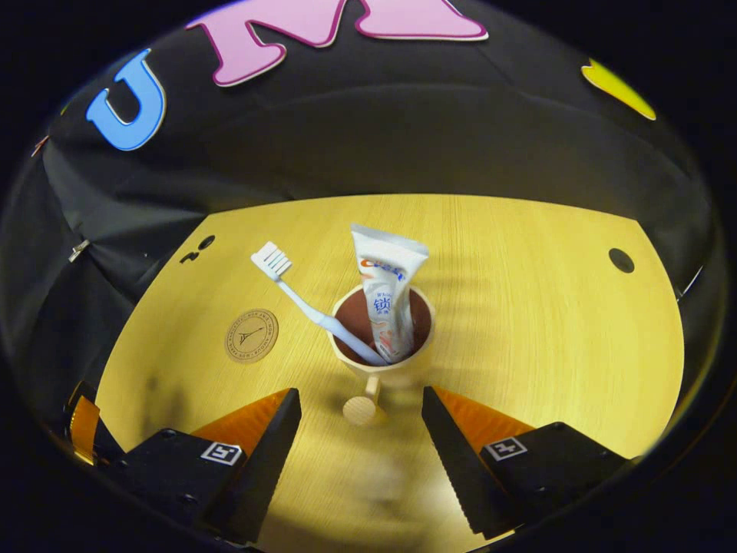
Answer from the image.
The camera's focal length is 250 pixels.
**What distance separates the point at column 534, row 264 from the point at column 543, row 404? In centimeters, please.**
I'd say 20.0 cm.

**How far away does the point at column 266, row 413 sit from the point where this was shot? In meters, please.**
It's 0.101 m away.

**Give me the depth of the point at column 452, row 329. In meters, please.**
It's 0.250 m away.

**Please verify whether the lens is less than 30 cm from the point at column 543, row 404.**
Yes.

